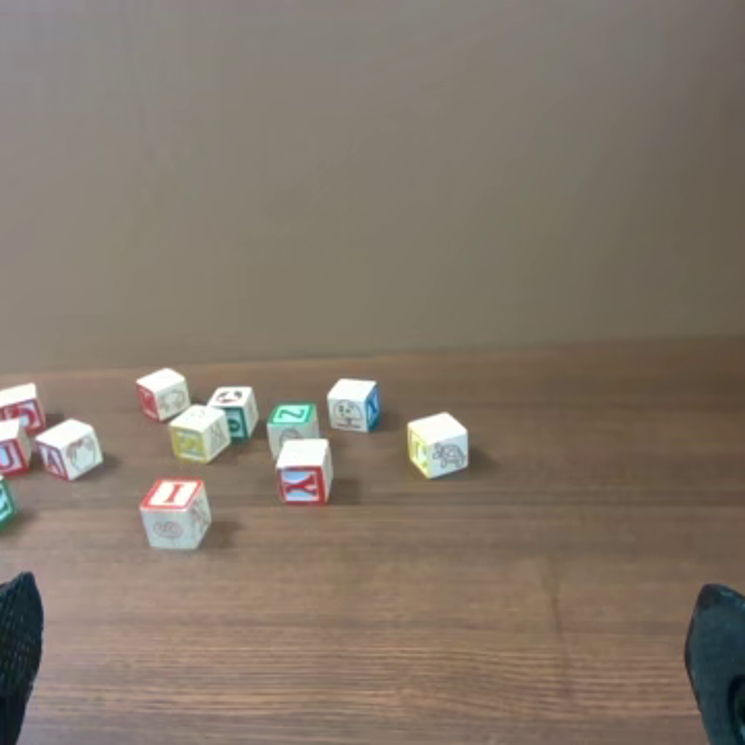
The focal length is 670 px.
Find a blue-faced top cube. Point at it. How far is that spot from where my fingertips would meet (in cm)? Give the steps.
Where the fingertips would meet: pixel (362, 617), depth ≈ 9.5 cm
Blue-faced top cube: pixel (354, 394), depth ≈ 50.3 cm
Ahead = object depth - fingertip depth = 50.3 - 9.5 = 40.8 cm
Right of the fingertips ≈ -0.6 cm
Down from the fingertips ≈ -1.8 cm
Distance = sqrt(ahead^2 + right^2 + down^2) = sqrt(40.8^2 + (-0.6)^2 + (-1.8)^2) = 40.8 cm
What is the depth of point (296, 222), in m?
0.595
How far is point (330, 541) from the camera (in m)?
0.398
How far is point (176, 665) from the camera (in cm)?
32.3
